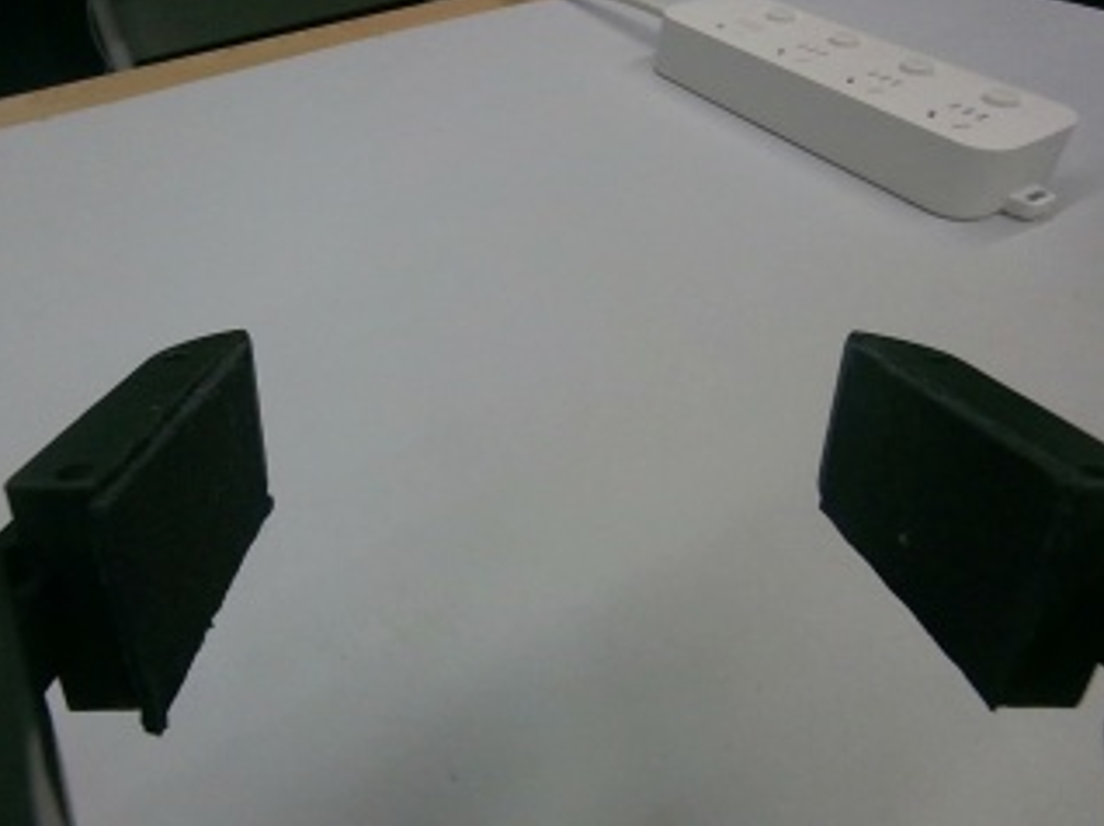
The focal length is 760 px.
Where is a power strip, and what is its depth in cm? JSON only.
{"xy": [873, 98], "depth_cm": 32.7}
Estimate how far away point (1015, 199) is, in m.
0.31
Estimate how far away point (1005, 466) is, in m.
0.08
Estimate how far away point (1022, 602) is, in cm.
7.5
